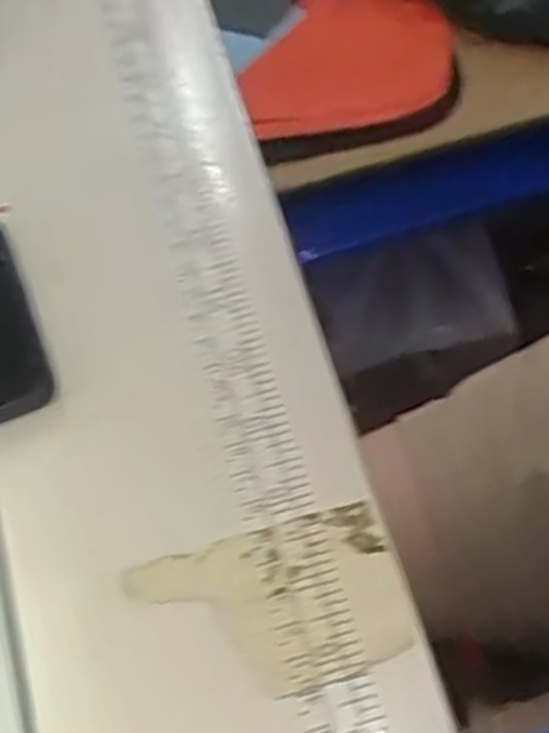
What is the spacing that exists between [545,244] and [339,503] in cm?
73.2

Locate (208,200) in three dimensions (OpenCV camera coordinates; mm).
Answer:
(-25, -62, 334)

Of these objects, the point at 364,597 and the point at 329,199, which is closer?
the point at 364,597

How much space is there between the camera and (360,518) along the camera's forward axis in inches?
11.04

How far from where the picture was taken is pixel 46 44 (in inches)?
15.29

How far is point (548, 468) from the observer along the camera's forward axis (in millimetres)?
451

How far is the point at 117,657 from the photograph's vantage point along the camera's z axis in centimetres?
26.7

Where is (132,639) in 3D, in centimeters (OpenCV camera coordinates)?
(-4.5, 8.6, 26.9)

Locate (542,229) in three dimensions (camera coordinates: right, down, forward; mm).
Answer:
(278, -141, 938)

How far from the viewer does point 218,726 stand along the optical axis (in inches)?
10.07

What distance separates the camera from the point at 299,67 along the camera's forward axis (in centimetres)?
64.8

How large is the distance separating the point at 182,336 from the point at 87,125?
6.08 inches

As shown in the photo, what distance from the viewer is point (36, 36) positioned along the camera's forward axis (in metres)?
0.384

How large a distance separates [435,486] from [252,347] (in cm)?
18.5

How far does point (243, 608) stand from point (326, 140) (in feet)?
1.379

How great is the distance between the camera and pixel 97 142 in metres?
0.416

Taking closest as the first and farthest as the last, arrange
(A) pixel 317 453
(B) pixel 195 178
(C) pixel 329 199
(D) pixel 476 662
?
(A) pixel 317 453 < (B) pixel 195 178 < (D) pixel 476 662 < (C) pixel 329 199

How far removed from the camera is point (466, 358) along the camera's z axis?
871 mm

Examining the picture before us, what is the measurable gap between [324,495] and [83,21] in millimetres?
246

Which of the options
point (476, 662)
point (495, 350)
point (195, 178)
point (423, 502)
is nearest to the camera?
point (195, 178)

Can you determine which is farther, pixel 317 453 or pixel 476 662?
pixel 476 662

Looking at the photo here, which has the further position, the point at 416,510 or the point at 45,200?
the point at 416,510

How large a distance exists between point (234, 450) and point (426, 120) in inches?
16.05
